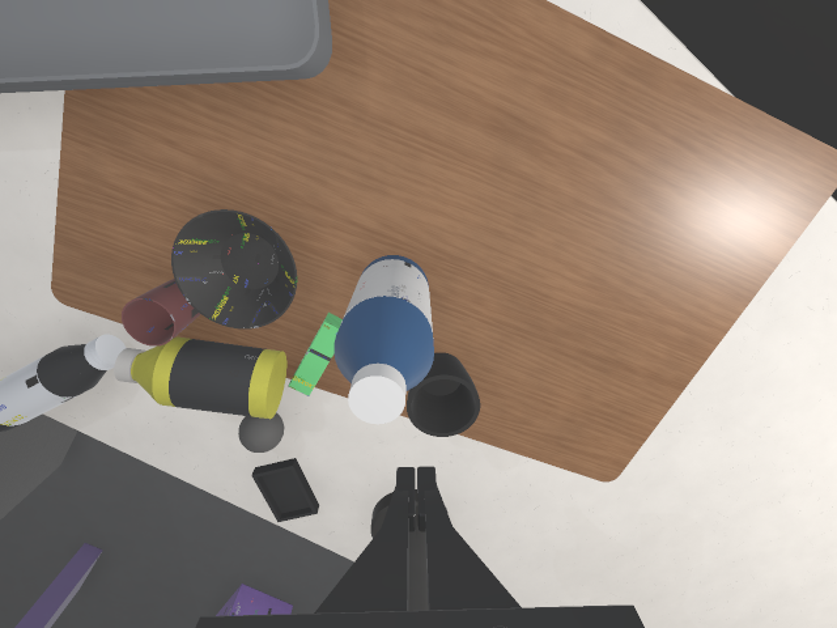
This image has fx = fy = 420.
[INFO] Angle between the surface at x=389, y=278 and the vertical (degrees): 0
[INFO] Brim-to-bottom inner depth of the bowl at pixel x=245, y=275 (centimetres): 3
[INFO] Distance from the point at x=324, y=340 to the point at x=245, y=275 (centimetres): 9
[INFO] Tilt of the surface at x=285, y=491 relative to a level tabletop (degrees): 0
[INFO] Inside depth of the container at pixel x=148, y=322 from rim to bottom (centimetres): 5
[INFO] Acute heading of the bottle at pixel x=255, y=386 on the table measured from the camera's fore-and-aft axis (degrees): 80
